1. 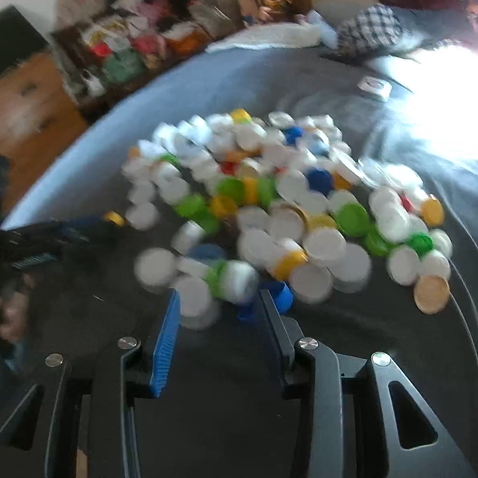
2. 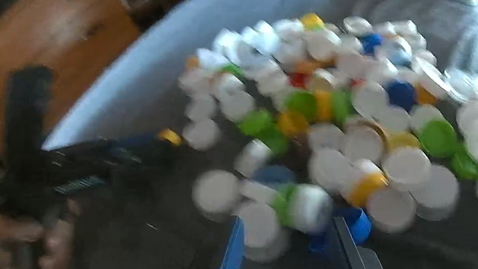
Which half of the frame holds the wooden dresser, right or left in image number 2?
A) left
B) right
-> A
